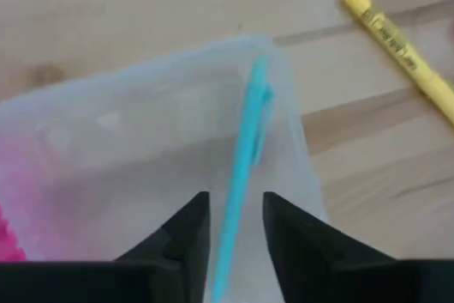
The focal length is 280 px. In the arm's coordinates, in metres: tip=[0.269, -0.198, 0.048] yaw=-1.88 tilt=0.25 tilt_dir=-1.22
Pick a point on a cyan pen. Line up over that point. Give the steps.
Cyan pen: at (247, 136)
Spot straight below the gripper: (212, 172)
Offset right in the picture ≈ 0.020 m
Offset up in the picture ≈ 0.020 m
Picture right, in the arm's axes = (cos(yaw), sin(yaw)) = (cos(-1.88), sin(-1.88)) = (-0.304, -0.953)
Picture up, in the arm's axes = (-sin(yaw), cos(yaw)) = (0.953, -0.304)
Move = offset right × picture right + offset up × picture up = 0.020 × (-0.304, -0.953) + 0.020 × (0.953, -0.304) = (0.013, -0.025) m
Goal = tip + move = (0.269, -0.198) + (0.013, -0.025) = (0.282, -0.223) m
Length of the move = √(0.013² + (-0.025)²) = 0.028 m
Lined up before moving (within 0.02 m)? 0.028 ≥ 0.02, so no
